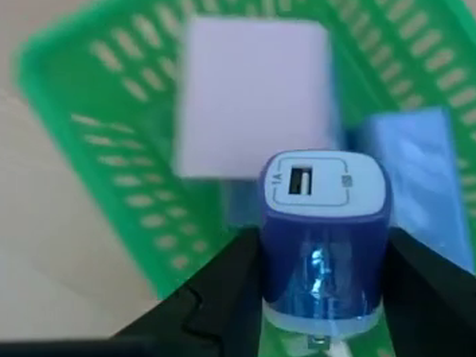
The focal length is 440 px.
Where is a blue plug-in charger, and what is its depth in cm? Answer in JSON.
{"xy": [323, 187], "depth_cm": 9.4}
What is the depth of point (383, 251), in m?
0.093
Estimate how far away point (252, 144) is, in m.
0.115
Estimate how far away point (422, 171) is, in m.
0.125
